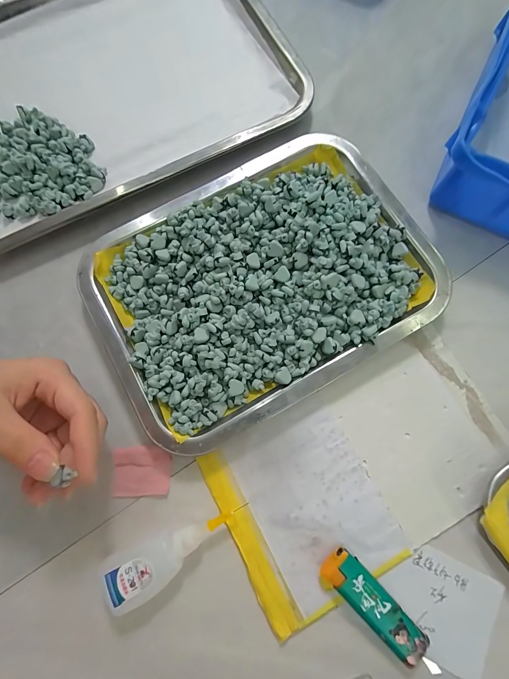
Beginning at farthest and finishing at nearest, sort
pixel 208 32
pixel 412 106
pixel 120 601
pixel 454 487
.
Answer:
pixel 208 32, pixel 412 106, pixel 454 487, pixel 120 601

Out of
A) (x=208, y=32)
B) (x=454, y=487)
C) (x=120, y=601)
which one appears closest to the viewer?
(x=120, y=601)

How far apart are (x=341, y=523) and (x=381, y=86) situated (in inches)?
16.06

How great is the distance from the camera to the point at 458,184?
24.1 centimetres

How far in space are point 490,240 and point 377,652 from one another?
1.087ft

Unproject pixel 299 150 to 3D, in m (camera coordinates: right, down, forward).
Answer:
(0.041, -0.169, 0.268)

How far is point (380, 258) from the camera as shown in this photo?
0.236 m

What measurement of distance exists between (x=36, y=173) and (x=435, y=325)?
0.364 m

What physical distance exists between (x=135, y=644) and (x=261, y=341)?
8.79 inches

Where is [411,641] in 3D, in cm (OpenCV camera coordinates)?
(10.0, 19.3, 19.0)

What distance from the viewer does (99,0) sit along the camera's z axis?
0.327m

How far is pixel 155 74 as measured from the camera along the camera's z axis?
1.266 feet

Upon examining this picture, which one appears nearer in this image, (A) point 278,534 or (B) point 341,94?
(A) point 278,534

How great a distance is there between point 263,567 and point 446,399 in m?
0.184

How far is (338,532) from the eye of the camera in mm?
210

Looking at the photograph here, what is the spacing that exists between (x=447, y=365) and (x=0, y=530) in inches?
14.29

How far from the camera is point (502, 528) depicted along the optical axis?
199 mm

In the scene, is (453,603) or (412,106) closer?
(453,603)

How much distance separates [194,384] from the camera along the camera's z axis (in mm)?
213

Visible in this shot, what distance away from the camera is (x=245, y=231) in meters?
0.235

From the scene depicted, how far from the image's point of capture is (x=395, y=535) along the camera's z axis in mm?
211

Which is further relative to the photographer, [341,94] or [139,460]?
[341,94]

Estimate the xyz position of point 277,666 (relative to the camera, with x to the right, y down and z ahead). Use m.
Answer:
(0.016, 0.218, 0.199)
